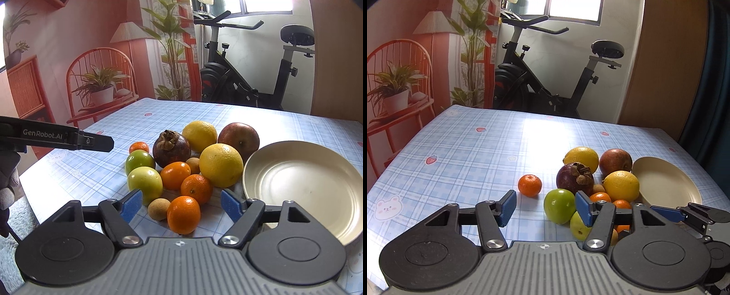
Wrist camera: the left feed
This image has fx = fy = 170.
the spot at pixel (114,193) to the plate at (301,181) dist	28.5 centimetres
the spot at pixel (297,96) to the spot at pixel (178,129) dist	115.1 centimetres
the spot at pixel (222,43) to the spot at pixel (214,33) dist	12.5 centimetres
